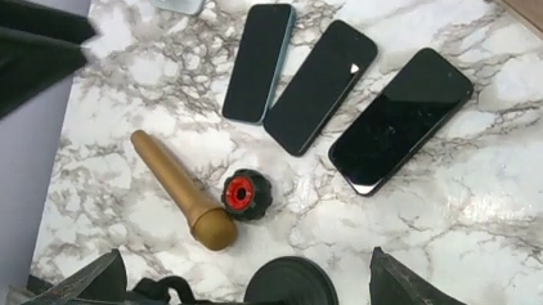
If the image were rotated 180 degrees in its own plane, which side of the black phone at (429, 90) would the marble be on, left or right?
A: left
B: right
A
If the black phone were turned to face away from the marble, which way would it face in the image, right or left?
A: left
B: right
A
